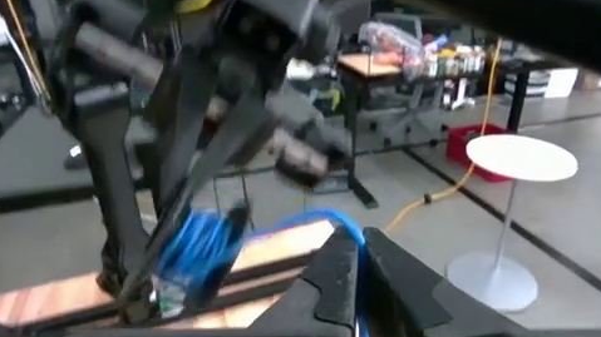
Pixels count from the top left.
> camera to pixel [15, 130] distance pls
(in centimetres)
Roughly 111.8 centimetres from the viewpoint.
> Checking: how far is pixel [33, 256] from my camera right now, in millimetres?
Its depth is about 2085 millimetres.
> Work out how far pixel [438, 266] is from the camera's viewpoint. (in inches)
Maybe 76.7 inches.
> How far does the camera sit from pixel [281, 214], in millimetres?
I'd say 2400 millimetres.
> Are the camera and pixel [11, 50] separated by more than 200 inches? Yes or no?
No.
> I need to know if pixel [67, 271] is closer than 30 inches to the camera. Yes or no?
No.
